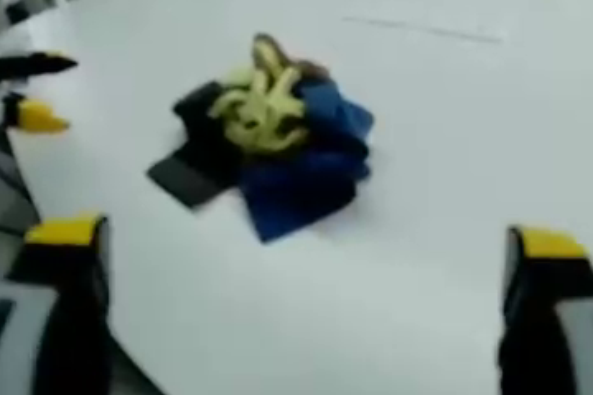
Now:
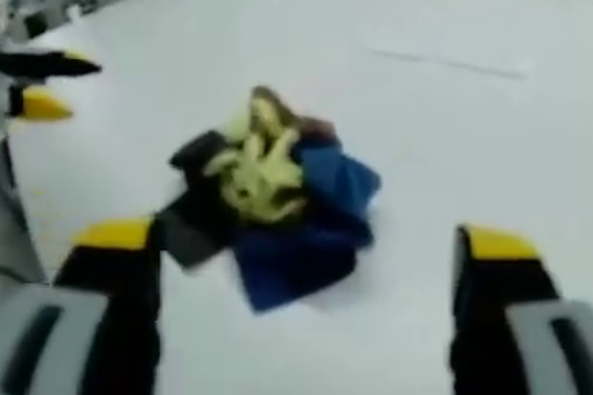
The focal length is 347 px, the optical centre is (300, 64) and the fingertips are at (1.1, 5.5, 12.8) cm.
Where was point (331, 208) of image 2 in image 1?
[332, 134]
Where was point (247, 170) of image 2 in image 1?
[254, 103]
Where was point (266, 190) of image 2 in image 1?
[271, 119]
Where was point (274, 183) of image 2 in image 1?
[279, 112]
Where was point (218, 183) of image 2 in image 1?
[221, 125]
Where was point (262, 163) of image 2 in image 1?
[268, 96]
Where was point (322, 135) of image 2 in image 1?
[319, 76]
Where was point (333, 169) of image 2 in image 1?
[332, 103]
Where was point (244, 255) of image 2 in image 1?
[250, 188]
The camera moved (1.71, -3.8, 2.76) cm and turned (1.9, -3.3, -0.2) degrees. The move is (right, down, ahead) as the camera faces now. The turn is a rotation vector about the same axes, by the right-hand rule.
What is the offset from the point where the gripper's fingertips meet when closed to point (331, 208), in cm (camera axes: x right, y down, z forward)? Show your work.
In image 1: (332, 134)
Lens distortion: too large to triangulate
Estimated depth: about 21.6 cm
Right of the camera: about 2.1 cm
Down from the camera: about 9.5 cm
Offset = (right, down, depth) - fingertips = (2.1, 9.5, 21.6) - (1.1, 5.5, 12.8) = (1.0, 4.0, 8.8) cm
Between the fingers? no
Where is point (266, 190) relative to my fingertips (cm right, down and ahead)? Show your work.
In image 1: (271, 119)
Lens distortion: too large to triangulate
Estimated depth: about 23.0 cm
Right of the camera: about -2.4 cm
Down from the camera: about 8.8 cm
Offset = (right, down, depth) - fingertips = (-2.4, 8.8, 23.0) - (1.1, 5.5, 12.8) = (-3.5, 3.3, 10.2) cm
Between the fingers? no
